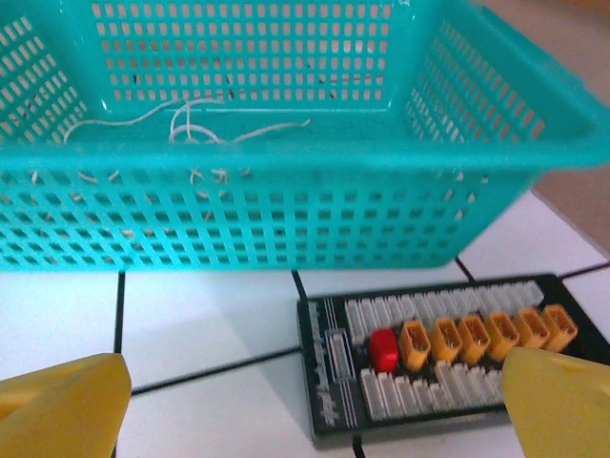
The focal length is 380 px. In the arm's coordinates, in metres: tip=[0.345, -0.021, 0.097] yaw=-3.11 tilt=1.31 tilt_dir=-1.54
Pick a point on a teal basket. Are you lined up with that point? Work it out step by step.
Teal basket: at (287, 204)
Where the gripper would land, going straight down: below the picture
Offset right in the picture ≈ -0.009 m
Offset up in the picture ≈ 0.082 m
Picture right, in the arm's axes = (cos(yaw), sin(yaw)) = (cos(-3.11), sin(-3.11)) = (-1.000, -0.032)
Picture up, in the arm's axes = (-sin(yaw), cos(yaw)) = (0.032, -1.000)
Move = offset right × picture right + offset up × picture up = -0.009 × (-1.000, -0.032) + 0.082 × (0.032, -1.000) = (0.012, -0.082) m
Goal = tip + move = (0.345, -0.021) + (0.012, -0.082) = (0.357, -0.103) m
Distance to move = √(0.012² + (-0.082)²) = 0.083 m
Lined up (within 0.02 m)? 0.083 ≥ 0.02, so no
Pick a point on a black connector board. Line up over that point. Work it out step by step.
Black connector board: at (435, 367)
Where the gripper would land, going straight down: below the picture
Offset right in the picture ≈ 0.054 m
Offset up in the picture ≈ 0.036 m
Picture right, in the arm's axes = (cos(yaw), sin(yaw)) = (cos(-3.11), sin(-3.11)) = (-1.000, -0.032)
Picture up, in the arm's axes = (-sin(yaw), cos(yaw)) = (0.032, -1.000)
Move = offset right × picture right + offset up × picture up = 0.054 × (-1.000, -0.032) + 0.036 × (0.032, -1.000) = (-0.053, -0.038) m
Goal = tip + move = (0.345, -0.021) + (-0.053, -0.038) = (0.292, -0.059) m
Distance to move = √((-0.053)² + (-0.038)²) = 0.065 m
Lined up to begin with (within 0.02 m)? 0.065 ≥ 0.02, so no
